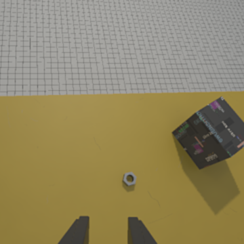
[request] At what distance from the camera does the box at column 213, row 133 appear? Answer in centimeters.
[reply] 33.9 cm
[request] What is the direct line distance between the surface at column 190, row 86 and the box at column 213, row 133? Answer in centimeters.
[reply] 100.1 cm
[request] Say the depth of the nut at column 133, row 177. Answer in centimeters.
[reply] 36.2 cm
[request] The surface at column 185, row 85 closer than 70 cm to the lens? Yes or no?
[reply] no
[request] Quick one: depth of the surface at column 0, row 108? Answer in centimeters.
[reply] 36.2 cm
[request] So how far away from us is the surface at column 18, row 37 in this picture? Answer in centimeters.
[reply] 114.6 cm
